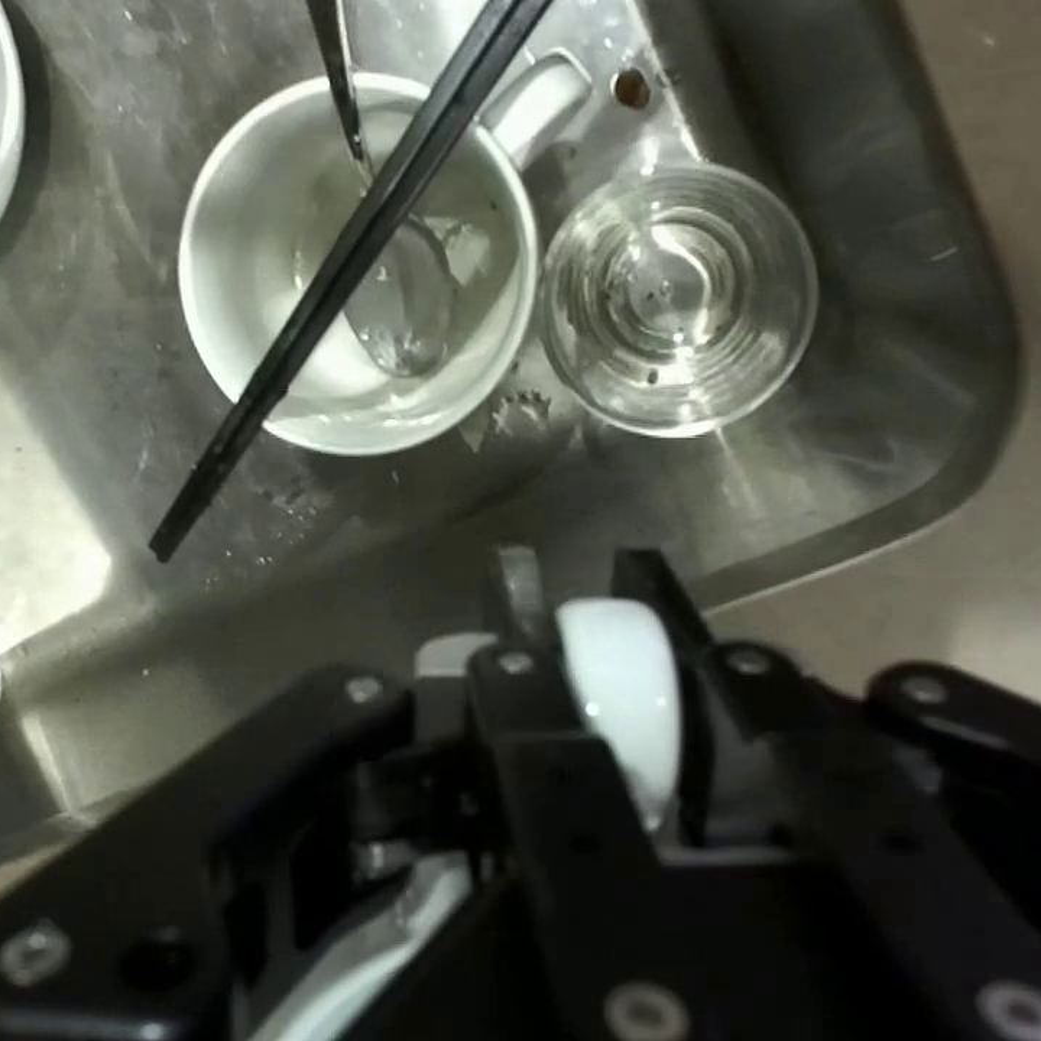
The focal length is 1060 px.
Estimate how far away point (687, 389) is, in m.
0.309
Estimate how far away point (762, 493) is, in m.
0.360
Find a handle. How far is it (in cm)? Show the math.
Pixel: (623, 701)
Edges: (602, 597), (661, 821)
Apparent span = √((661 − 602)² + (821 − 597)²) = 232 px
Physical span ≈ 3.0 cm
Depth = focal length × physical span / apparent span = 1060 × 3.0 / 232 = 13.7 cm
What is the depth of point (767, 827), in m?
0.105
